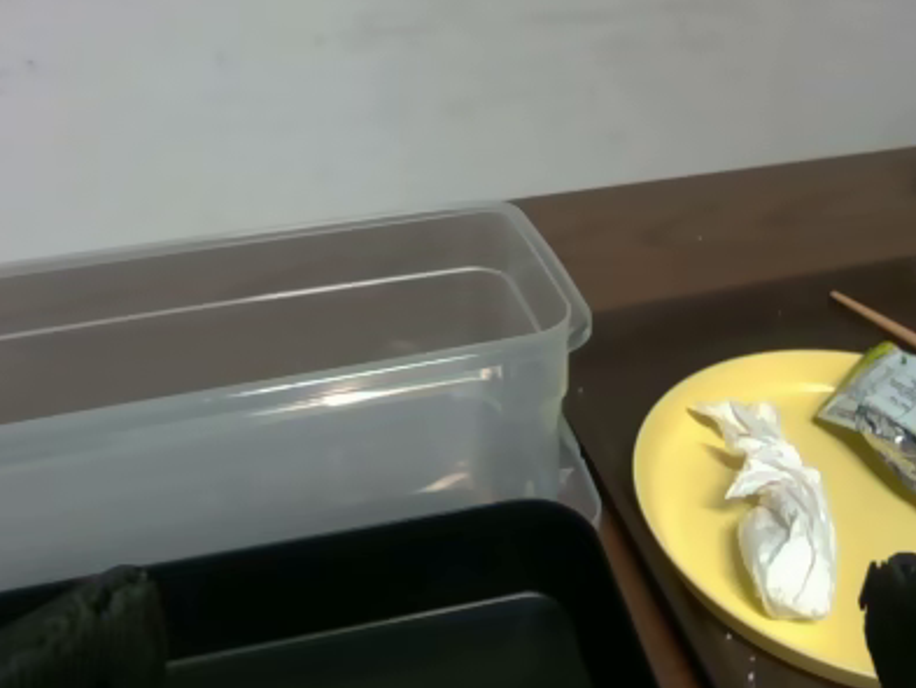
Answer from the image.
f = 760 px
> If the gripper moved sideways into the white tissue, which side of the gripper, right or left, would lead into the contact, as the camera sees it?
Right.
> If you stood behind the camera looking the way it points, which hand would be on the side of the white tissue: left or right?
Right.
